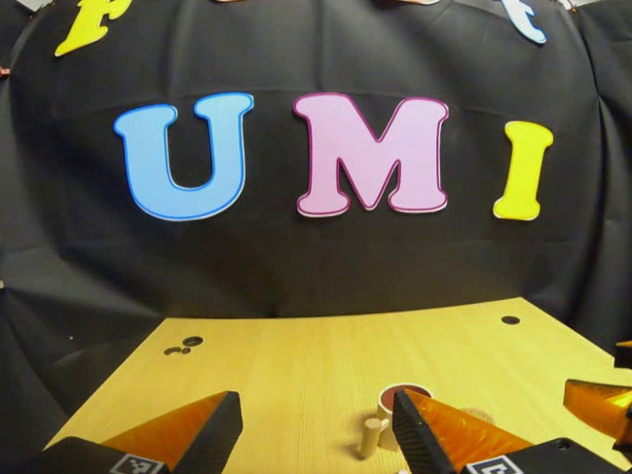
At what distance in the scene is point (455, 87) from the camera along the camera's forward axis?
0.611 metres

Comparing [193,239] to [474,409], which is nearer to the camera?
[474,409]

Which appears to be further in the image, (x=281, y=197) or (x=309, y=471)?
(x=281, y=197)

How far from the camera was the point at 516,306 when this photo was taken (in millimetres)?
741

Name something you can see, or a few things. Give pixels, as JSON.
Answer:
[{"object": "cup", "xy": [387, 406]}]

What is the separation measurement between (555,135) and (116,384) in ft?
4.138

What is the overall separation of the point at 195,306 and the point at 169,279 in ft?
0.336

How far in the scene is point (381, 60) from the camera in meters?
0.581

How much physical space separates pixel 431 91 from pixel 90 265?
969 millimetres

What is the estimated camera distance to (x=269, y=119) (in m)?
0.621

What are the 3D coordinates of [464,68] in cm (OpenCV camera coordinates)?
(35.7, -47.6, 59.3)

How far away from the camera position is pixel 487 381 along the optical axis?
1.501 ft

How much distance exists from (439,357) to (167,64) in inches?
36.99

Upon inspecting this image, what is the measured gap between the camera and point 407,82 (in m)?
0.601

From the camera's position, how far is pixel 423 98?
615 millimetres

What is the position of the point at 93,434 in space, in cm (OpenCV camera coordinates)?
(-37.7, 36.2, 31.3)

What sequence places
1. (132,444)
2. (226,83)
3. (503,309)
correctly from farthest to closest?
(503,309) > (226,83) > (132,444)

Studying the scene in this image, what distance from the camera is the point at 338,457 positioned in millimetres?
326
